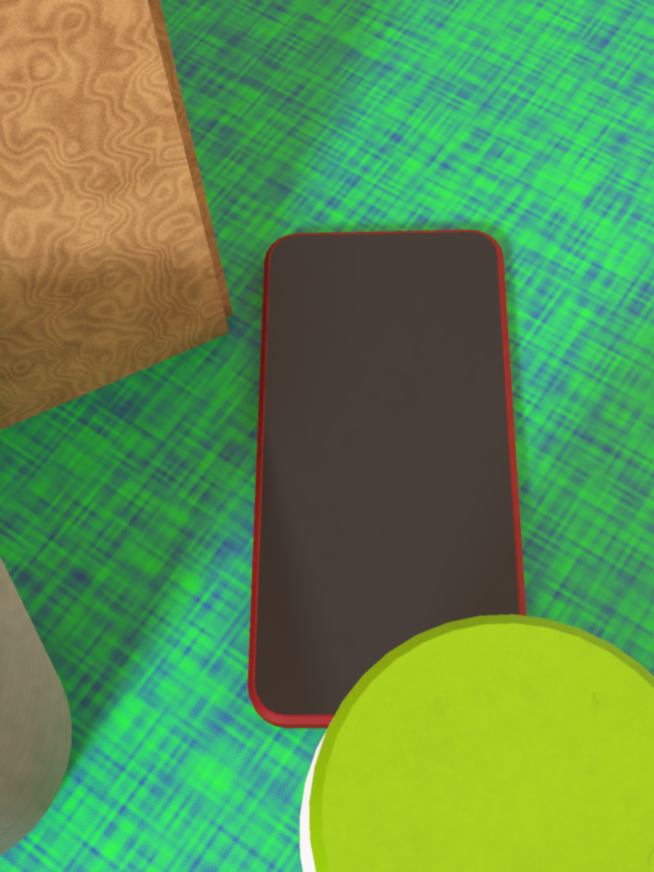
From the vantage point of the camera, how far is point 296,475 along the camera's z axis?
32.2cm

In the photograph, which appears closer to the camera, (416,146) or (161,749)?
(161,749)

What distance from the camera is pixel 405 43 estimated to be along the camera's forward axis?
1.302 ft

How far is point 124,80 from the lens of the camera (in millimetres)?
251

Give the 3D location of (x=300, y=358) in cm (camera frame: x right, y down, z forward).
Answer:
(-0.8, -2.2, 33.8)

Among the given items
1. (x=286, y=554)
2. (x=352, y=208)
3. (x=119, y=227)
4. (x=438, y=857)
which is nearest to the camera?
(x=438, y=857)

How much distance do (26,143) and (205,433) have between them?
0.109 m

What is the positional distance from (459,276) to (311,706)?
13.2 centimetres

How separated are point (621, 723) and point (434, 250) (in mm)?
201

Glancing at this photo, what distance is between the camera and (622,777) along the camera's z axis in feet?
0.564

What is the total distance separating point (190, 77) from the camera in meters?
0.396

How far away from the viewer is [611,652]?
0.591 ft

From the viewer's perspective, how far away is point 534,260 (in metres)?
0.358

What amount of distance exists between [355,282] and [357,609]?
99 millimetres

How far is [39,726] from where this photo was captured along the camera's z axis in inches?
10.15

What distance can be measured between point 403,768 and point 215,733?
13.6 centimetres

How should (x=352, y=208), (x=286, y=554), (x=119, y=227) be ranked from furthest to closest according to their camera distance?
(x=352, y=208)
(x=286, y=554)
(x=119, y=227)

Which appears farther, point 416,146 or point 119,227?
point 416,146

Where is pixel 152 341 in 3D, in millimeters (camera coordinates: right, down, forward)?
(-50, -27, 338)

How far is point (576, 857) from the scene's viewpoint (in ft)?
0.550

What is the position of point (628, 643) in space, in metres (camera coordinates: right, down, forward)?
(0.078, 0.053, 0.306)

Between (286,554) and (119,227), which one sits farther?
(286,554)

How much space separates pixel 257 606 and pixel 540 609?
74 millimetres
